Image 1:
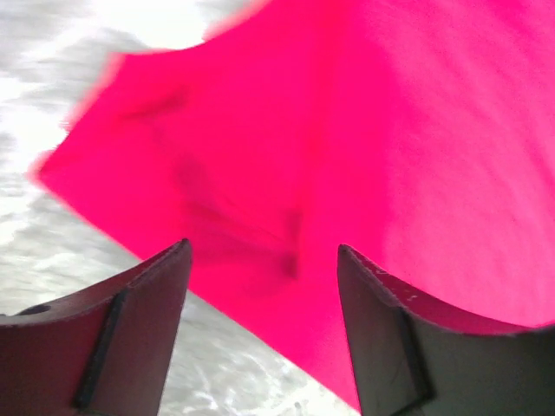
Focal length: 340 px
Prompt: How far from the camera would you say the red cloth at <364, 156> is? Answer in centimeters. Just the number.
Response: 22

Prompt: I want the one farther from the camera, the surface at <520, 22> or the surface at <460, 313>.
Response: surface at <520, 22>

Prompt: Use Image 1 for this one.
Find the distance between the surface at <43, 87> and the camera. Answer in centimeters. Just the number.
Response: 16

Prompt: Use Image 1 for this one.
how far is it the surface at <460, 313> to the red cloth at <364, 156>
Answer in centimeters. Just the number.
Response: 15

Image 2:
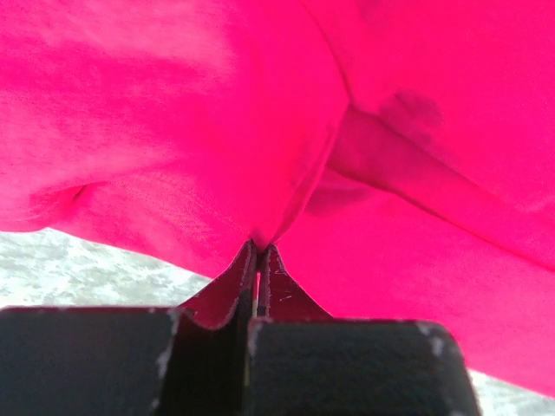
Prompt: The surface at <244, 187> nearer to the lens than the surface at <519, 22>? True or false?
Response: False

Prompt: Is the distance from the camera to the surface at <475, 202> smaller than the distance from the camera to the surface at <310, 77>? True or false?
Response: False

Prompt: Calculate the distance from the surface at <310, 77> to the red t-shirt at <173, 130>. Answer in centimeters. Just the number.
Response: 6

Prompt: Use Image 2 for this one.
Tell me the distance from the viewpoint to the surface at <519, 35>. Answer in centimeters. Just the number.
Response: 12

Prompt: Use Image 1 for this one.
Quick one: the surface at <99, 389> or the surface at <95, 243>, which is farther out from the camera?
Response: surface at <95, 243>

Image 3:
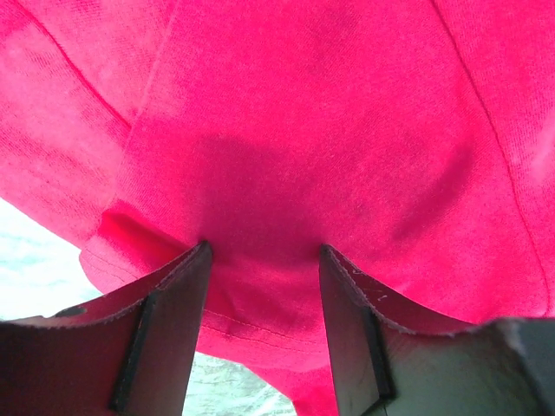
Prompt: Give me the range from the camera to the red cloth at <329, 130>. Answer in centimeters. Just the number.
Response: 12

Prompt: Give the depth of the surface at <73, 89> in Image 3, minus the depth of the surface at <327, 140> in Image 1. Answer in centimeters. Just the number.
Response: -9

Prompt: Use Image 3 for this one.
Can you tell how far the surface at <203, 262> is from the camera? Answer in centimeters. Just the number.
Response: 14

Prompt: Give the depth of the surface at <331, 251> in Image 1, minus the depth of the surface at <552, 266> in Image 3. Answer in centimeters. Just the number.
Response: 9

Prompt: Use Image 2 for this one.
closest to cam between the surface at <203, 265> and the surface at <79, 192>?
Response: surface at <79, 192>

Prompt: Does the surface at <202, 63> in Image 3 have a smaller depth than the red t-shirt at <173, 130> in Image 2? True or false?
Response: True

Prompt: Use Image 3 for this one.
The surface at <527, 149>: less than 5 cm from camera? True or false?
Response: False

